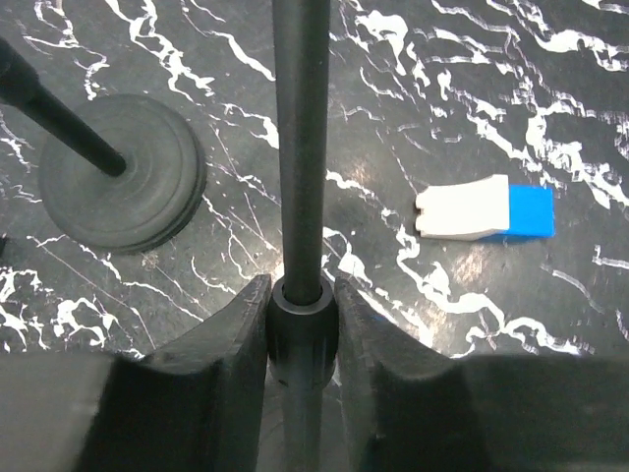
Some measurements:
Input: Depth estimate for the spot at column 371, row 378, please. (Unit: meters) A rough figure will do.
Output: Roughly 0.06 m
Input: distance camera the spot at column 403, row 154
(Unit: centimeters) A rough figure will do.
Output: Roughly 29 cm
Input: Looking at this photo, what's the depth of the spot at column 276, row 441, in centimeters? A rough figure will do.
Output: Roughly 25 cm
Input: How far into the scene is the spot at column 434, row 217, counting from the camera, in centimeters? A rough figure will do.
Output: Roughly 26 cm
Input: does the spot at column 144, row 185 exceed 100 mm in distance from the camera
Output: Yes
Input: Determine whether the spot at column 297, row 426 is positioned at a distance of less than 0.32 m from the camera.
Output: Yes
